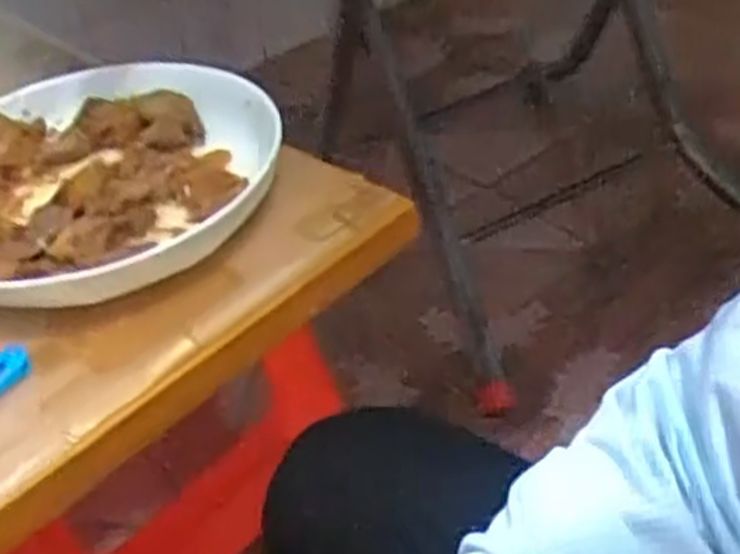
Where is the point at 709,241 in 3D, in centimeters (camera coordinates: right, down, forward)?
(48.2, -5.0, 128.9)

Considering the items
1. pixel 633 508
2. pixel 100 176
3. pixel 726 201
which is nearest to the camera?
pixel 633 508

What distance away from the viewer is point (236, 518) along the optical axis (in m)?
0.84

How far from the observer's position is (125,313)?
47.0 cm

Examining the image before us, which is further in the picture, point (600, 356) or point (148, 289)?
point (600, 356)

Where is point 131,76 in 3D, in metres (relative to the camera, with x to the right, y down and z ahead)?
(-0.150, -0.127, 0.608)

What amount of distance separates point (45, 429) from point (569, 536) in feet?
0.81

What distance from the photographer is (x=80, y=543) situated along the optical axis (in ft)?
2.68

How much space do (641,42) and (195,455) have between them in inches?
25.68

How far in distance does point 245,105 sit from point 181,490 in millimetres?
378

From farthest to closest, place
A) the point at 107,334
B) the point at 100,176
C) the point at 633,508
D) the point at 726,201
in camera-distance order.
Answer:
the point at 726,201 > the point at 100,176 > the point at 107,334 > the point at 633,508

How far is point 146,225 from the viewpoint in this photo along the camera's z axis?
0.52 meters

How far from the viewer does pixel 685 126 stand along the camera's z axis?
4.014 ft

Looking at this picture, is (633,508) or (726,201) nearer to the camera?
(633,508)

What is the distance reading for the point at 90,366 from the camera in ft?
1.49

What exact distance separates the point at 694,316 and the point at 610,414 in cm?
112.6

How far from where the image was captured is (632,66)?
103.1cm

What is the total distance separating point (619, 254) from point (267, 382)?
0.70 metres

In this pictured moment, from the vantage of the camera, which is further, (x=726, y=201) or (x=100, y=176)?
(x=726, y=201)

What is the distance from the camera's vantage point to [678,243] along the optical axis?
1.32 m

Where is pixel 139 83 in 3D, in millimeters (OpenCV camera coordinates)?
(-145, -123, 610)

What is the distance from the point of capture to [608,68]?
98.7 centimetres

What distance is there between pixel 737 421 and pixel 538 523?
73mm
